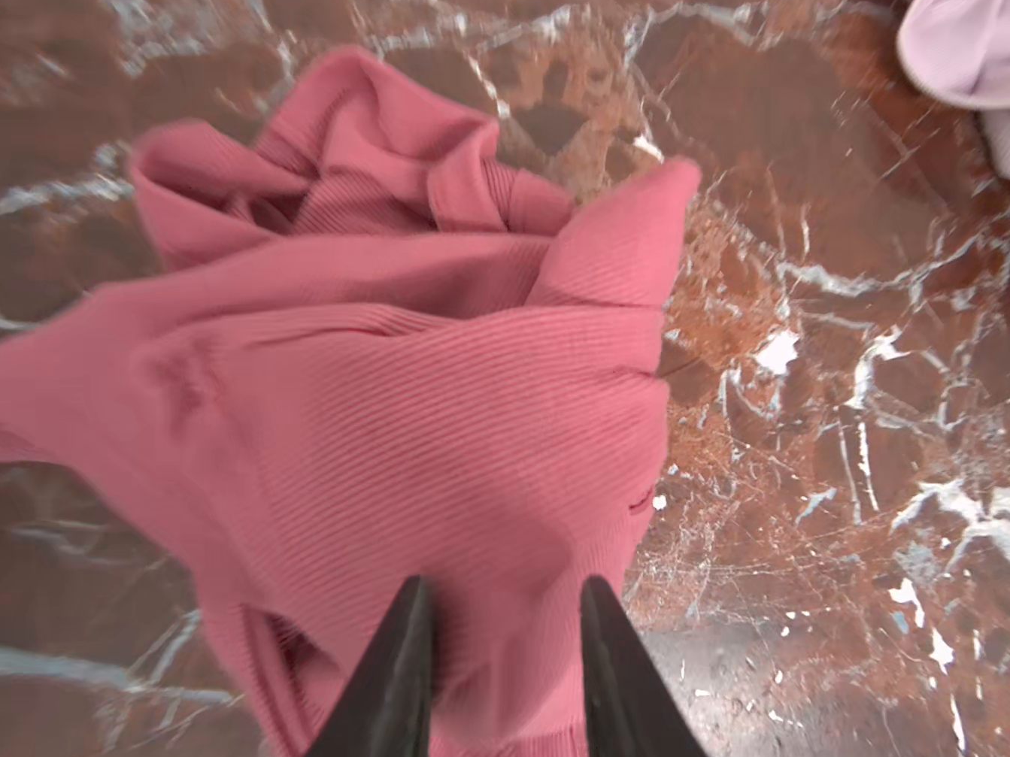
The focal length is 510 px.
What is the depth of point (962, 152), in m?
0.246
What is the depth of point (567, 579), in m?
0.102
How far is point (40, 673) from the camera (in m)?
0.153
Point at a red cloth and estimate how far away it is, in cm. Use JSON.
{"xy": [398, 439], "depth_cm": 10.2}
